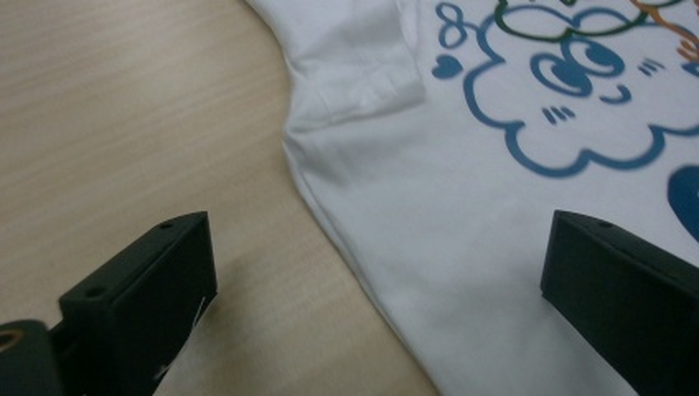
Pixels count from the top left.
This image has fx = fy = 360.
Prompt: is the spot at (561,299) more distant from the lens than the spot at (521,218)
Return JSON.
Response: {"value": false}

Prompt: is the spot at (559,175) more distant from the lens than the spot at (516,358)
Return JSON.
Response: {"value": true}

Prompt: Any idea how far the spot at (281,216) is from the spot at (516,358) in centimeters? No need to be exact. Return JSON.
Response: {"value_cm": 7}

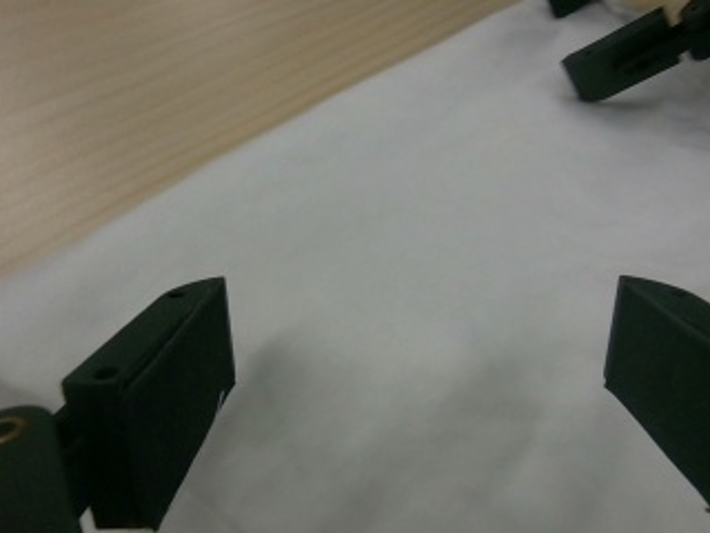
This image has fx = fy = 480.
Prompt: is the spot at (564,487) more distant from the lens than the spot at (112,389)
Return JSON.
Response: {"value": true}

Prompt: is the spot at (347,240) more distant from the lens than the spot at (409,398)
Return JSON.
Response: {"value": true}

Prompt: Any idea how far the spot at (564,487) is from the spot at (409,398) in centimeters? No need to be exact. Return JSON.
Response: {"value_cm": 4}

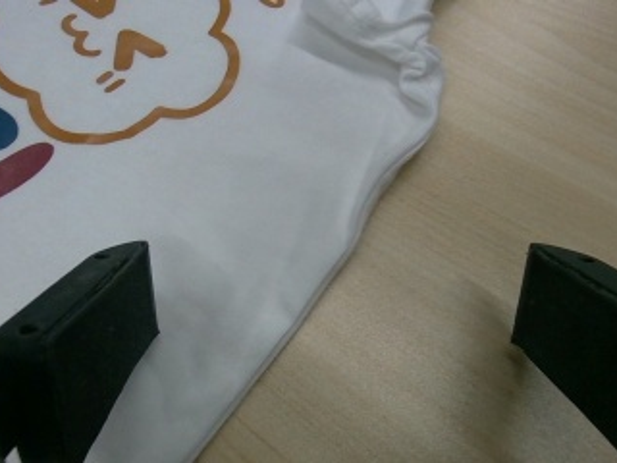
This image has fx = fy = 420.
Prompt: is the spot at (434,301) more distant from the lens than the spot at (326,74)
Return JSON.
Response: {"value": false}

Prompt: is the spot at (228,222) more distant from the lens than the spot at (280,41)
Return JSON.
Response: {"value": false}

Prompt: Any idea how far the spot at (236,290) is from the spot at (459,334) in centimeters? No need to be exact. Return JSON.
Response: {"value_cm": 6}

